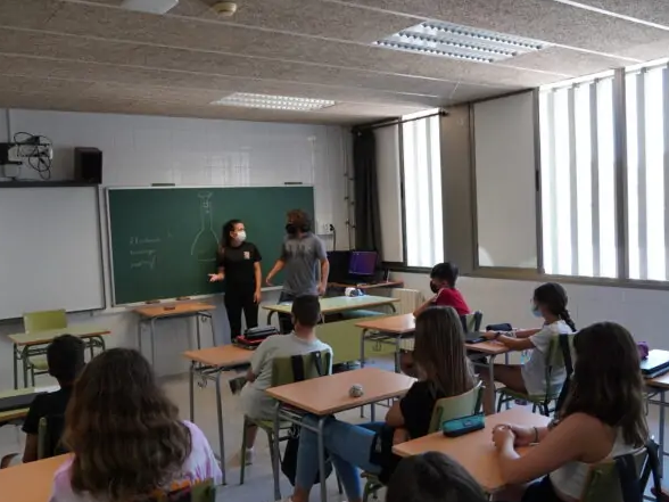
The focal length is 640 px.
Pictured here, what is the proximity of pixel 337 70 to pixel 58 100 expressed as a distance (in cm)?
261

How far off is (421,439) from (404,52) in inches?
119

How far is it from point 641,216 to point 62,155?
5.36 m

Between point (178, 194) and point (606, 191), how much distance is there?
4.27 meters

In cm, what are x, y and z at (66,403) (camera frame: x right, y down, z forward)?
(-111, 63, 263)

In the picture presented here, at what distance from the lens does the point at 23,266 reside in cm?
601

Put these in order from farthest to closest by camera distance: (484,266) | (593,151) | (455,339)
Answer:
1. (484,266)
2. (593,151)
3. (455,339)

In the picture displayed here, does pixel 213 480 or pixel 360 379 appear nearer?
pixel 213 480

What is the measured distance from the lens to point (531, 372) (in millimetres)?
3966

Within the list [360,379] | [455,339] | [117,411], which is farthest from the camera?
[360,379]

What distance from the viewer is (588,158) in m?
5.63

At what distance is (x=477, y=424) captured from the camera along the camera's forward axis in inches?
97.4

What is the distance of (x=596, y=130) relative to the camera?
5.56 m

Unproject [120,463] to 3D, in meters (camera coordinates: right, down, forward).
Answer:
(-0.61, 0.60, 1.80)

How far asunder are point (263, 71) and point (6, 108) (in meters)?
2.72

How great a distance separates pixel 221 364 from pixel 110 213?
325 cm

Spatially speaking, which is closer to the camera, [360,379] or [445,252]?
[360,379]

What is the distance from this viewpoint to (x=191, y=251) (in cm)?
697

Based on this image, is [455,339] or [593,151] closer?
[455,339]

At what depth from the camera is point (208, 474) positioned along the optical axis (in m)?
2.03

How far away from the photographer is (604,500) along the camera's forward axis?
2.00m

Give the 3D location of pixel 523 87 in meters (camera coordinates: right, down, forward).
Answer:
(1.77, -1.53, 5.96)

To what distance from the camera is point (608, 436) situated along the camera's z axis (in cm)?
201
